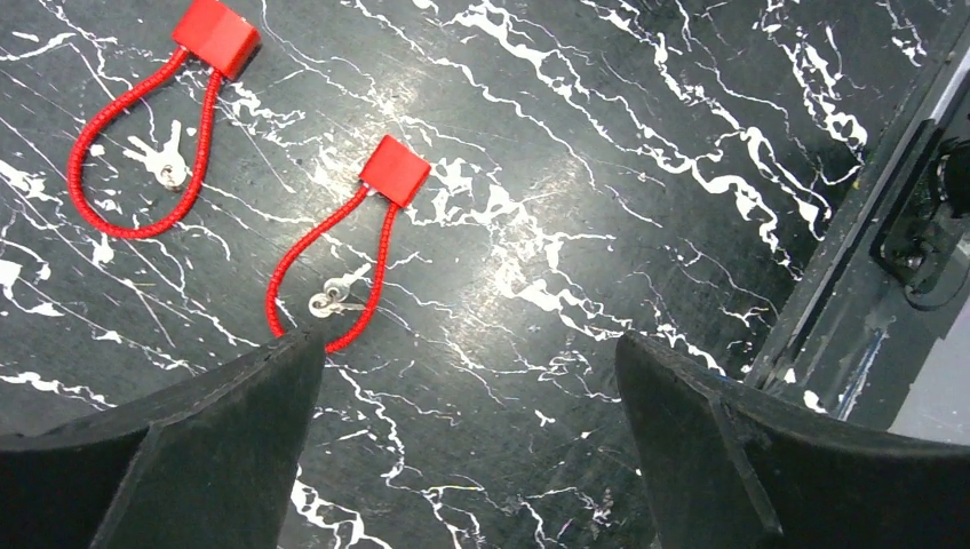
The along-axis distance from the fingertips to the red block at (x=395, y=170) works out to 150 mm.
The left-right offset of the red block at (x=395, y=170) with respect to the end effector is 45 mm to the left.
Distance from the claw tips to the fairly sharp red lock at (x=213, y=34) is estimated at 231 mm.
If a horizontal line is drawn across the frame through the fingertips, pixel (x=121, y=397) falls below it.
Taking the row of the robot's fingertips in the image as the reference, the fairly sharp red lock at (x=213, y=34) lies above it.
